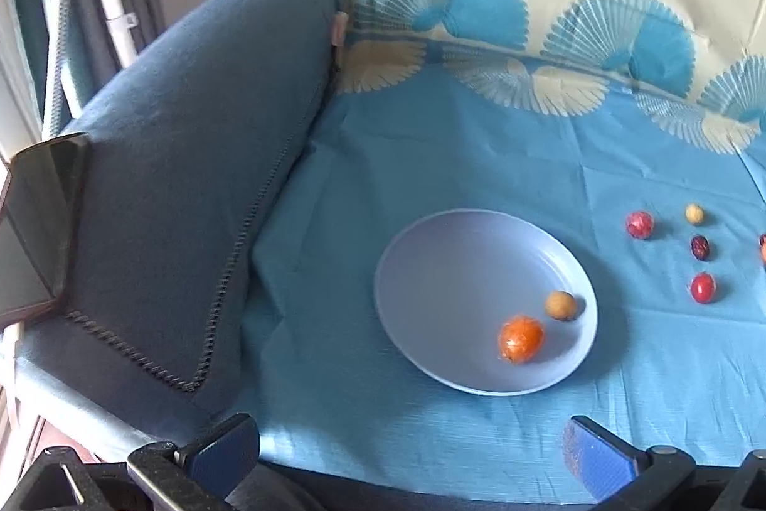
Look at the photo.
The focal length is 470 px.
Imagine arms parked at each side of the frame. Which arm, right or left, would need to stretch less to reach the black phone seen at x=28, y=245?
left
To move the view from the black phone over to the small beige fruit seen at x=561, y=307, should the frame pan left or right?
right
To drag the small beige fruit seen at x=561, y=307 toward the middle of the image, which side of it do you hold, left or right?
left
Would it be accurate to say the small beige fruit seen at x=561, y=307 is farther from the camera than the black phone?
yes
